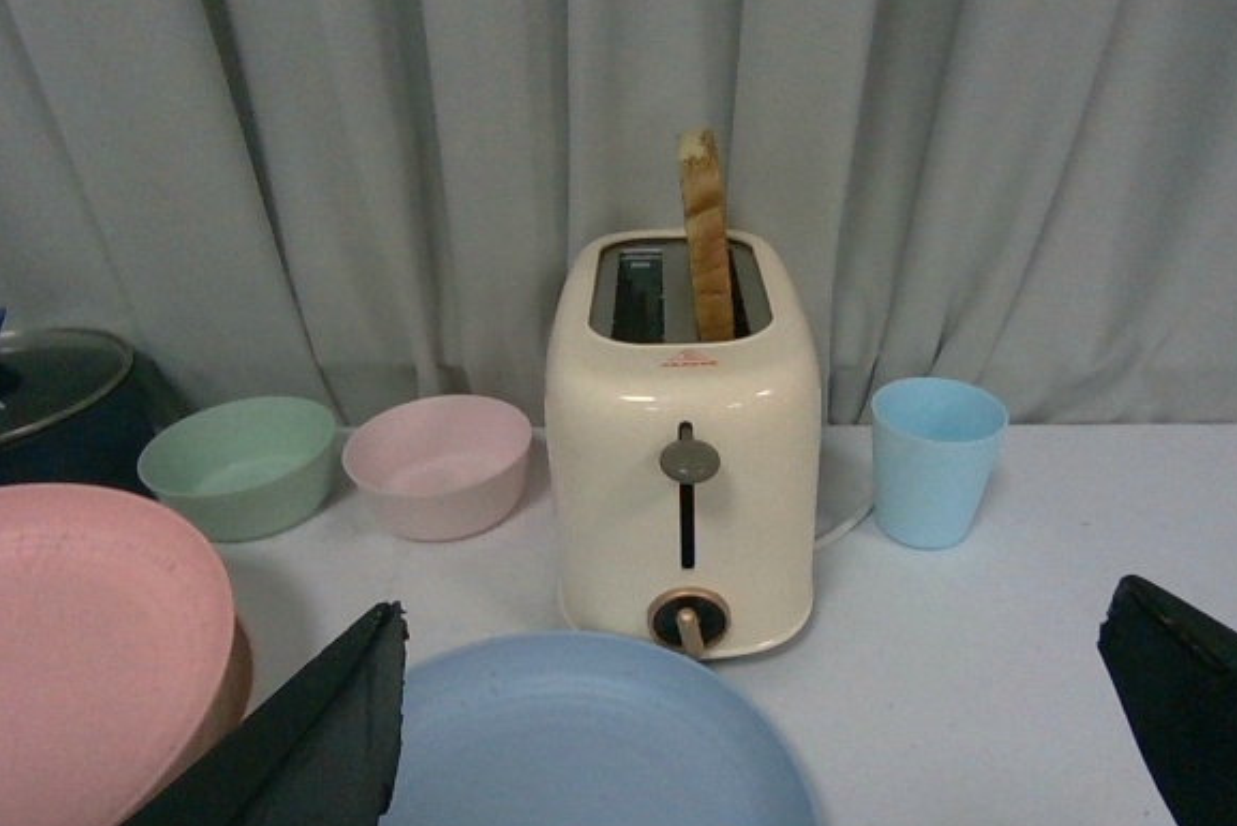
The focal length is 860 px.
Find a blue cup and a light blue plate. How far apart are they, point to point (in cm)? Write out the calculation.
Blue cup: at (935, 458), depth ≈ 47.0 cm
Light blue plate: at (586, 782), depth ≈ 37.0 cm
Difference across the image ≈ 23.0 cm
Depth difference = 47.0 - 37.0 = 10.0 cm
Total distance = sqrt(difference across the image^2 + depth difference^2) = sqrt(23.0^2 + 10.0^2) = 25.1 cm
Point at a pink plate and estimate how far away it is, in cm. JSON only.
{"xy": [71, 664], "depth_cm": 43.2}
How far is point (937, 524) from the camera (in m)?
0.498
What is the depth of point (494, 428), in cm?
58.7
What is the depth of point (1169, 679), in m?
0.085
